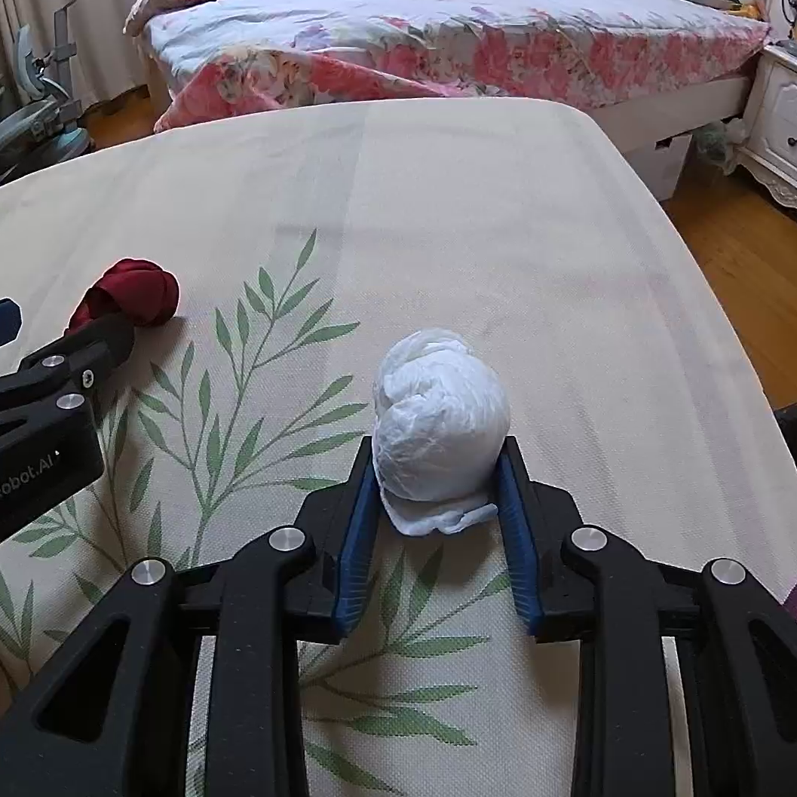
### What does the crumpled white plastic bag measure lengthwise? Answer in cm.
5.1 cm.

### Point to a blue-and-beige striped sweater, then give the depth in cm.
I can't answer that: there isn't a blue-and-beige striped sweater in the photo.

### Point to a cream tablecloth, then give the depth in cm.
(440,230), 19.0 cm

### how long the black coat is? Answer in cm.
No black coat in view, so I can't say.

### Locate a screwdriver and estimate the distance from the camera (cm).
This photo doesn't show any screwdriver.

